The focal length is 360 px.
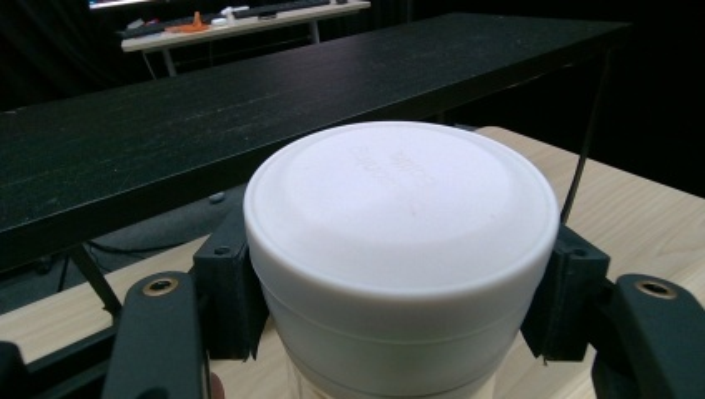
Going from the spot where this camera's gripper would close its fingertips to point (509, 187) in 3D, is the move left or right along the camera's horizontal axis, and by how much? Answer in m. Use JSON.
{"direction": "right", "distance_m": 0.023}

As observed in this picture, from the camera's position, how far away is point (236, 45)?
1697mm

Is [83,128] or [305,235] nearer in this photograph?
[305,235]

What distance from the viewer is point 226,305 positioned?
0.076 m

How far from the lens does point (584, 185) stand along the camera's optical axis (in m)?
0.483

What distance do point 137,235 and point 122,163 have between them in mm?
1547

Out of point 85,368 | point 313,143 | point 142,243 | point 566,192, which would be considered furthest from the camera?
point 142,243

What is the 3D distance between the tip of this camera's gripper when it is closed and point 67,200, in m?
0.121

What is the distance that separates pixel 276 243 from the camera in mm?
64

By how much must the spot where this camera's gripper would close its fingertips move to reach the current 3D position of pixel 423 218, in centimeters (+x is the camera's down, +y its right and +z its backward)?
(-0.4, 0.3, 4.6)

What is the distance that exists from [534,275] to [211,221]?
5.210 feet

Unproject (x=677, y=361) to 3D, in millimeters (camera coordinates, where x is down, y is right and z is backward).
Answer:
(23, 46, -50)

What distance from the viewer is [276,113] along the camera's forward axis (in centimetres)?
19.7

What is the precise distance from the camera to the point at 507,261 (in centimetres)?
5.9

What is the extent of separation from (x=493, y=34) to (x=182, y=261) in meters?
0.400

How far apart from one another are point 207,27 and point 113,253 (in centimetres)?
93.0

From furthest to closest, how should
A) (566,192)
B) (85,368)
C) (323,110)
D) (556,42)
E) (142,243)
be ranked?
(142,243), (566,192), (556,42), (323,110), (85,368)

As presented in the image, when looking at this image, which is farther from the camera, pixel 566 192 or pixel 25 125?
pixel 566 192

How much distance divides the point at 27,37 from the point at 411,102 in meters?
2.041

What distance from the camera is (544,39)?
28.1 cm

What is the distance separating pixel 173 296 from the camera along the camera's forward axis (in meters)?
0.066

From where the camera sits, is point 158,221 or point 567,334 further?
point 158,221

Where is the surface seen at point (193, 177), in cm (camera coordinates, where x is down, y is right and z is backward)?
(-1.0, -6.7, -15.1)

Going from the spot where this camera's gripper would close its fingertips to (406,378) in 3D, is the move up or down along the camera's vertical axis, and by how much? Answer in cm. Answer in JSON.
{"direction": "down", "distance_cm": 2.6}

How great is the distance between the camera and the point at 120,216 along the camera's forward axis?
143 millimetres

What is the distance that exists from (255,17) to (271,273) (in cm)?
157.9

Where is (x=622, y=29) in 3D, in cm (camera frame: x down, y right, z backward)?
(-13.8, 21.8, -28.9)
